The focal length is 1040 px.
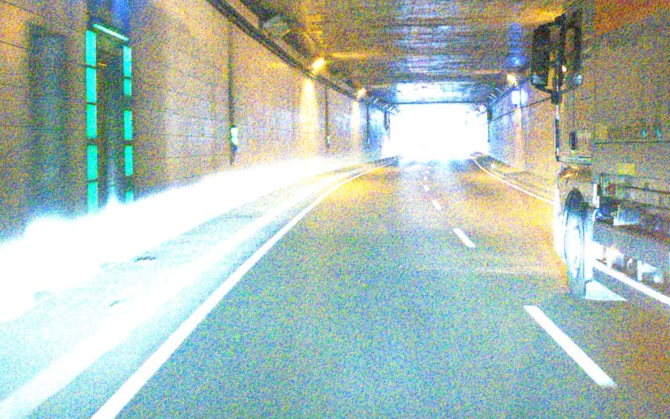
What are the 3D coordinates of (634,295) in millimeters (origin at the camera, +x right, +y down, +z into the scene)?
(2376, 649, 8196)

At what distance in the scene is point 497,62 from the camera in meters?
44.3

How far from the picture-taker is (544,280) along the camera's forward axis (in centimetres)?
1161

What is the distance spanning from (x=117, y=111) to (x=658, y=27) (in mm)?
6227

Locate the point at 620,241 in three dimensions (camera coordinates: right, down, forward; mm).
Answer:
(2362, 251, 8533)

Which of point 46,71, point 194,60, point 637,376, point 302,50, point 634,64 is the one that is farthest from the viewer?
point 302,50

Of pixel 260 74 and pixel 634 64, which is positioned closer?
pixel 634 64

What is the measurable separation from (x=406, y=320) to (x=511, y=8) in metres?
18.1

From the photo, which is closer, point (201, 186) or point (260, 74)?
point (201, 186)

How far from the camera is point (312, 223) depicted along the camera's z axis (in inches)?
758

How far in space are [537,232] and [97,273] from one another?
9147mm

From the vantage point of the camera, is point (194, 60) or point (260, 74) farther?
point (260, 74)

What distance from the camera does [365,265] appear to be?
12917 millimetres

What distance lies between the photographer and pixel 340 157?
169ft

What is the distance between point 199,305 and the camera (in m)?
9.78

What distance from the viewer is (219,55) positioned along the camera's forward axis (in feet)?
62.8

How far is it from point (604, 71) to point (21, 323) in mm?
5220

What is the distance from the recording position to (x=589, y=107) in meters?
10.1

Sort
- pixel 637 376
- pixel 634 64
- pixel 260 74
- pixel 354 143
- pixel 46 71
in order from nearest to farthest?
1. pixel 637 376
2. pixel 634 64
3. pixel 46 71
4. pixel 260 74
5. pixel 354 143

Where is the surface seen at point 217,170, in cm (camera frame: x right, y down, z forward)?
(-211, -68, 1882)

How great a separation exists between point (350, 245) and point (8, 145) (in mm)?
7969

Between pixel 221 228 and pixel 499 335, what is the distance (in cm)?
846

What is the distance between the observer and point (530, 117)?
146 feet
